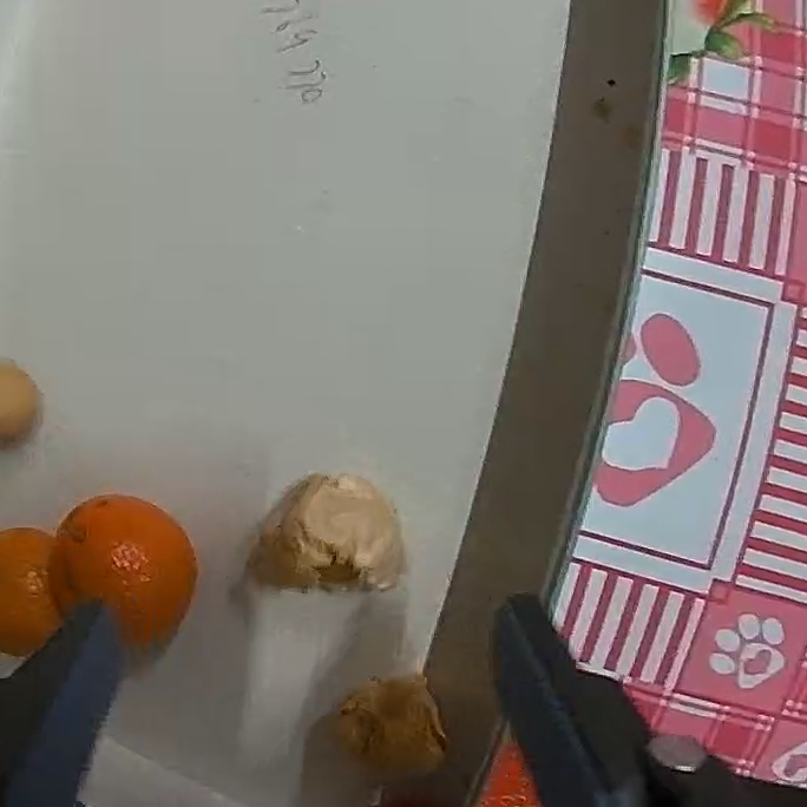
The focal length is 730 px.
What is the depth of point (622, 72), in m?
0.14
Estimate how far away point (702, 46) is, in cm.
13.9
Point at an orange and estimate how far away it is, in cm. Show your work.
Location: (128, 556)
Edges: (58, 531), (190, 599)
Size in pixels = √((190 − 58)² + (599 − 531)²) = 148 px
Actual size ≈ 3.7 cm
Distance from the camera = focal length × actual size ÷ size in pixels = 730 × 3.7 ÷ 148 = 18.2 cm
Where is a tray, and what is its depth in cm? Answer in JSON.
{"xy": [258, 262], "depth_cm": 18.3}
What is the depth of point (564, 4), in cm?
14.8
